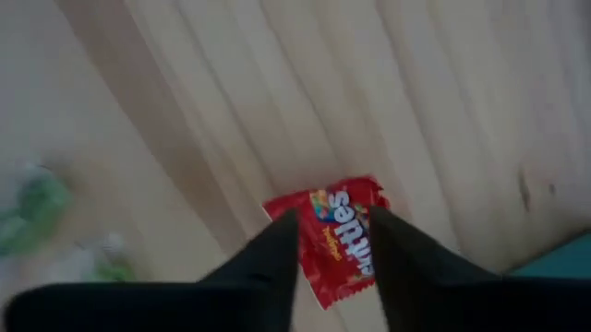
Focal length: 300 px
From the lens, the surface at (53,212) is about 14.7 centimetres away.
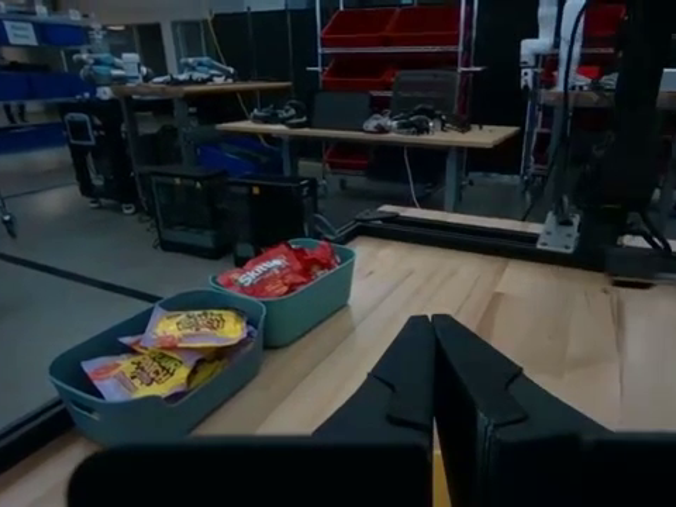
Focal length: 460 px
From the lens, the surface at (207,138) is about 353.9 centimetres away.
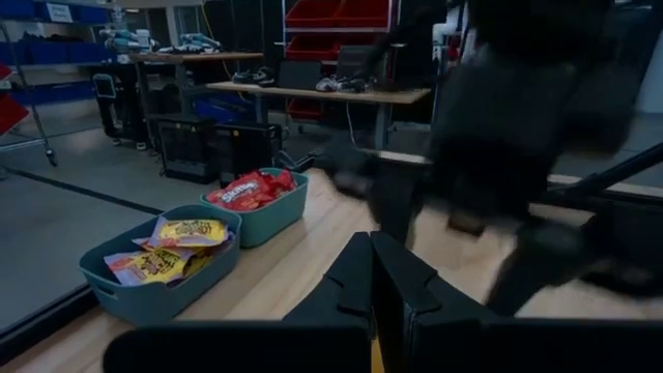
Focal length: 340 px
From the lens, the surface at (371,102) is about 237.4 centimetres away.
